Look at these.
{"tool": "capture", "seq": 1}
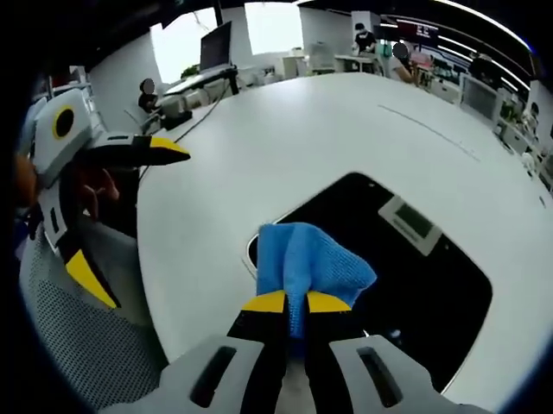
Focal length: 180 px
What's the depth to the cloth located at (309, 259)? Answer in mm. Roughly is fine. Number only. 117
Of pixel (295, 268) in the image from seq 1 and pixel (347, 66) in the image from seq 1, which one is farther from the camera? pixel (347, 66) in the image from seq 1
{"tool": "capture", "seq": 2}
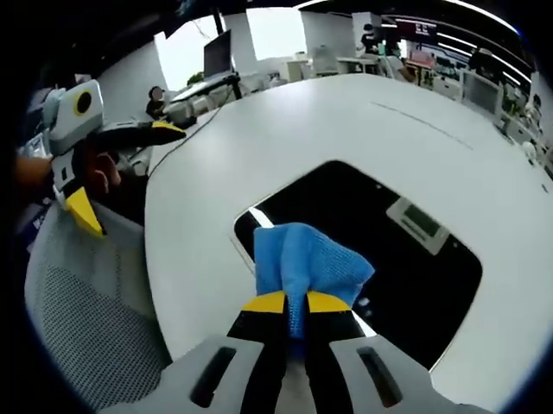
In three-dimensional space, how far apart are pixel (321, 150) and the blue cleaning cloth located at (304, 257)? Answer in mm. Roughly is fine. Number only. 189
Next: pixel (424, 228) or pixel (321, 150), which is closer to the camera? pixel (424, 228)
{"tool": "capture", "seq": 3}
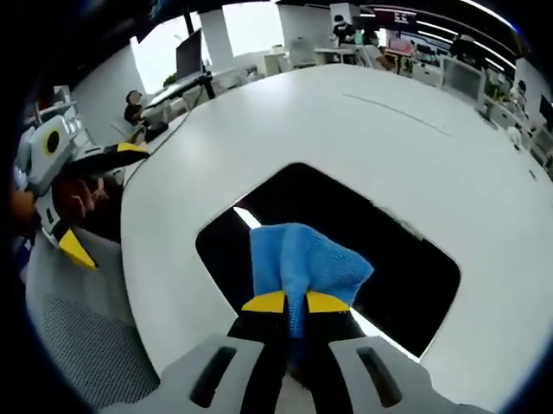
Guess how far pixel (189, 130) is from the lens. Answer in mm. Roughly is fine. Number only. 396
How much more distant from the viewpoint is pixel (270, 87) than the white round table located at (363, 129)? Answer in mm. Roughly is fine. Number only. 259
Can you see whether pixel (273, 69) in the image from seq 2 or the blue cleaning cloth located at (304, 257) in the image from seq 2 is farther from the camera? pixel (273, 69) in the image from seq 2
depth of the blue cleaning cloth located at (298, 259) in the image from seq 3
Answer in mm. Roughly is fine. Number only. 116
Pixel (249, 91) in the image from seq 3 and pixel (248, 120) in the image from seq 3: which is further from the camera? pixel (249, 91) in the image from seq 3
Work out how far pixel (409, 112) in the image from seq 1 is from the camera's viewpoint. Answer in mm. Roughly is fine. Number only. 354
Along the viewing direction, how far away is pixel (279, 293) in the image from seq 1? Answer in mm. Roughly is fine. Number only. 101
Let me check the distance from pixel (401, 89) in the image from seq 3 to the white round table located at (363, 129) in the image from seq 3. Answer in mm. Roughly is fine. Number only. 425
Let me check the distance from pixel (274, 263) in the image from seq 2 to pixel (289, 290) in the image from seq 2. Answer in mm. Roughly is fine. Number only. 32
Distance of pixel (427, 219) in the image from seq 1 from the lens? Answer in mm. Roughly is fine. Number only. 151
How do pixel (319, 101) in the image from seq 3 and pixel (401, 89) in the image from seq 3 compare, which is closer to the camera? pixel (319, 101) in the image from seq 3
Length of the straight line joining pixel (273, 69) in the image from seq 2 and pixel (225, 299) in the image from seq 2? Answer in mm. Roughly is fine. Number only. 5410
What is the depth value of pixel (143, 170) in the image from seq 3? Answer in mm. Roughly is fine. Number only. 322
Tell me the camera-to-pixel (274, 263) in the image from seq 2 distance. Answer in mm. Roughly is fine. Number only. 129
